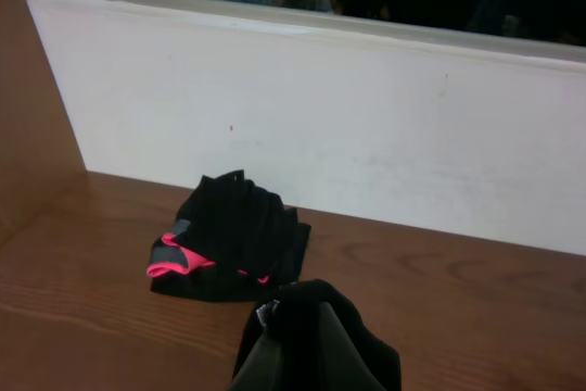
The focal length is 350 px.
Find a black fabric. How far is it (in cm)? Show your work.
Position in the image: (243, 232)
Edges: (218, 300), (258, 186)
Span in pixels = √((258 − 218)² + (300 − 186)²) = 121 px
Actual span ≈ 20.6 cm
Depth = focal length × actual span ÷ span in pixels = 350 × 20.6 ÷ 121 = 59.6 cm
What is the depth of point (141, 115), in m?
0.70
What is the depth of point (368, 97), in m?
0.60
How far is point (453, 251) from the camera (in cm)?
70.5
